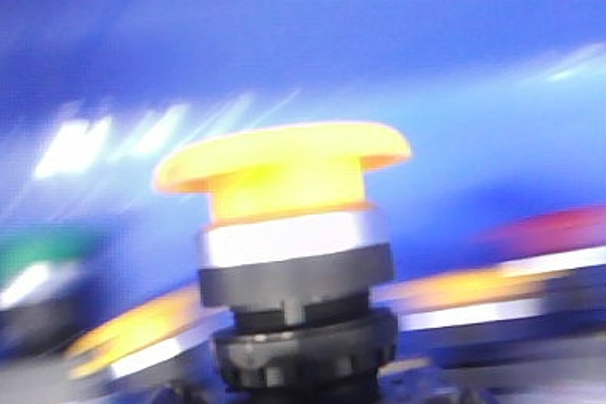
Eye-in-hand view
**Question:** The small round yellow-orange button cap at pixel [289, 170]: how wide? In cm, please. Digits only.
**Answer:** 1.2

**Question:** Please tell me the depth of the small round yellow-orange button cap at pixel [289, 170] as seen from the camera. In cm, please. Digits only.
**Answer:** 10.5

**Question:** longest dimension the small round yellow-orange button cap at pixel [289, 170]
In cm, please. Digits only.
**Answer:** 3.8

